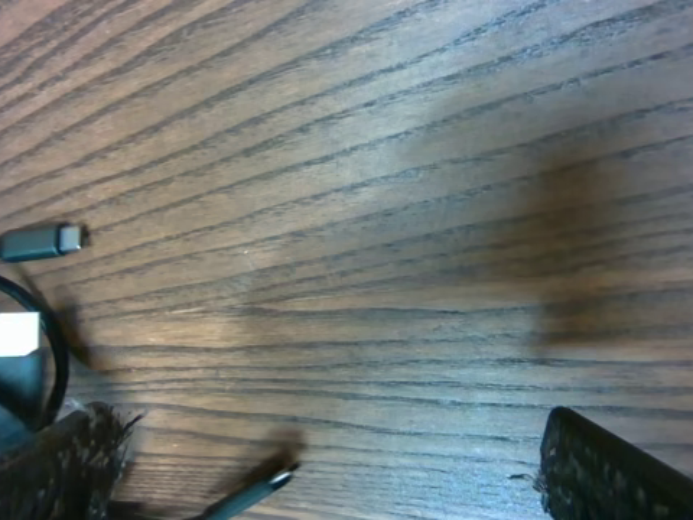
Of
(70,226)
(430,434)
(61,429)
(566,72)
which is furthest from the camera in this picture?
(70,226)

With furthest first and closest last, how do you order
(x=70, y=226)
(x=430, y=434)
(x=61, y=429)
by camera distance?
(x=70, y=226)
(x=430, y=434)
(x=61, y=429)

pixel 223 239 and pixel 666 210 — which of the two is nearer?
pixel 666 210

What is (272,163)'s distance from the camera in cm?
12.6

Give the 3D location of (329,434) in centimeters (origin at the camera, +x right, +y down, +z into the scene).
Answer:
(-0.5, 5.2, 14.1)

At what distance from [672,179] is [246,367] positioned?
12.1 centimetres

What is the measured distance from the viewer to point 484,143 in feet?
0.357

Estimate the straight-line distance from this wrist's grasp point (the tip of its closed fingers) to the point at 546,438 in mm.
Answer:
42

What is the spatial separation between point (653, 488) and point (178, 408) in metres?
0.138

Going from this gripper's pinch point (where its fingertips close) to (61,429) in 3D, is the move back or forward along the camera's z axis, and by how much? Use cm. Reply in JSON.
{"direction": "back", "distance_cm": 1.8}

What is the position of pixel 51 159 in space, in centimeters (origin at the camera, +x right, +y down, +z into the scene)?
(-9.6, -3.2, 14.9)

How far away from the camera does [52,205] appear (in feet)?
0.502

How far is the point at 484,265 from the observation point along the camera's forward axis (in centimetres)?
11.5

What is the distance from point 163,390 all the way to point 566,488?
0.125m

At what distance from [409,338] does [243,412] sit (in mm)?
62

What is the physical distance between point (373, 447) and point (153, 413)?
0.258 ft

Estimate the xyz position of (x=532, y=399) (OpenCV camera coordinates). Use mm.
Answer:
(47, 35, 120)

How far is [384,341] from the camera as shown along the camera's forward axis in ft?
0.421

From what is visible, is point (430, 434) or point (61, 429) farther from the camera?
point (430, 434)

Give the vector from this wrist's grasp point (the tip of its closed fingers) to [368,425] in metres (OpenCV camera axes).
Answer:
(0.008, 0.014, 0.041)

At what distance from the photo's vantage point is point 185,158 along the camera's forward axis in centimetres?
13.3

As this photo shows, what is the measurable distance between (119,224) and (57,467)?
3.63 inches

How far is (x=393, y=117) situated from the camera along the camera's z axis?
0.372 feet

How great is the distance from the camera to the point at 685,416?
110mm

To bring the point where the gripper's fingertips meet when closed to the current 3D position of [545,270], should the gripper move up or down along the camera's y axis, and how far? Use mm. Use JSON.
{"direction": "up", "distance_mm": 32}

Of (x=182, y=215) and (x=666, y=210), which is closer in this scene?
(x=666, y=210)

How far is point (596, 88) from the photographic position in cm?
9.9
